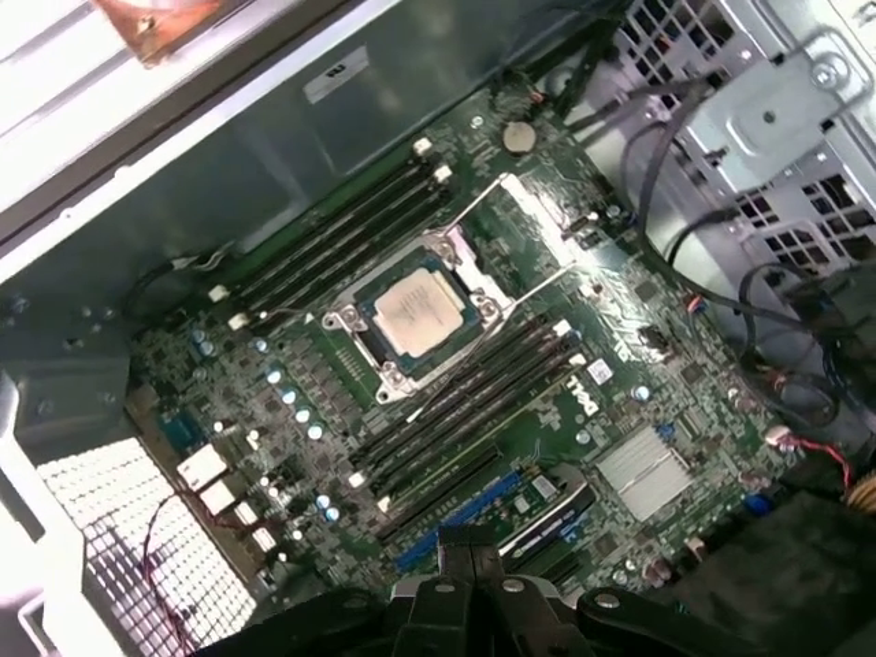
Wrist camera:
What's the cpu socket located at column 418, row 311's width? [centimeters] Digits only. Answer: 8.6
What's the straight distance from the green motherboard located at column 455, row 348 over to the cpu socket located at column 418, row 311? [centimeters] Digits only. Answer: 3.2
